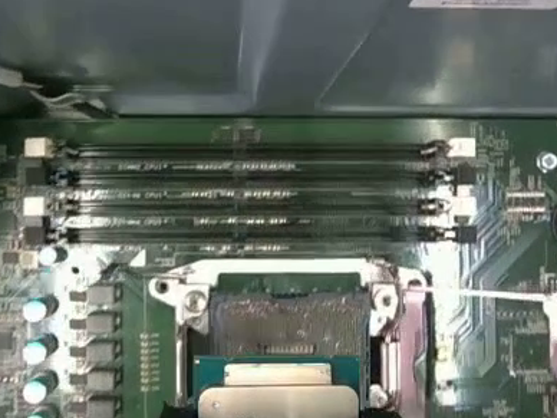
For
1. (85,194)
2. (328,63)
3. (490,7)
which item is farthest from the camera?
(85,194)

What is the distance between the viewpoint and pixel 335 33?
5.06 inches

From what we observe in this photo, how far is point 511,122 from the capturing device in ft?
0.733

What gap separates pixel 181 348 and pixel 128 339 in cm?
2.0

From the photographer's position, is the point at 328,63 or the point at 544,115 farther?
the point at 544,115

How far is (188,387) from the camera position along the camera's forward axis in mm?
207

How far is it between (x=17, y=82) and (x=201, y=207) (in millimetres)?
76

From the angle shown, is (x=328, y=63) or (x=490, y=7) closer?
(x=490, y=7)

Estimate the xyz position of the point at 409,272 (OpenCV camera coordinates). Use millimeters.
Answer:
(49, 24, 217)

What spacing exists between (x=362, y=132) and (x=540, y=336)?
0.340 feet

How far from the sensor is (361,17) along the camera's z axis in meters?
0.120

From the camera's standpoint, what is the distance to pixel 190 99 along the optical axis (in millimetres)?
192

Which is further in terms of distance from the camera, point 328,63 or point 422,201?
point 422,201

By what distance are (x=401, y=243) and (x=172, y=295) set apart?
3.43 inches

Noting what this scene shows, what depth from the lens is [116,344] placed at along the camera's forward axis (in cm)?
20.6

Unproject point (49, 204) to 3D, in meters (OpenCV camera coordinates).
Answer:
(-0.079, -0.001, 0.192)

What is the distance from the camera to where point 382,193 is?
21.5cm

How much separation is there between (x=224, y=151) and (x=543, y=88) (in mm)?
109

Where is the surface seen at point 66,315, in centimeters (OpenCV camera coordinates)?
(-7.9, 3.9, 20.6)

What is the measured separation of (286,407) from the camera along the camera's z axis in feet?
0.498

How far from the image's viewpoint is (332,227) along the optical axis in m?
0.214

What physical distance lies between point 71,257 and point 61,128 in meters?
0.048

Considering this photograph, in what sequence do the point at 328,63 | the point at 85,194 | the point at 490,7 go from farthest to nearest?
the point at 85,194, the point at 328,63, the point at 490,7
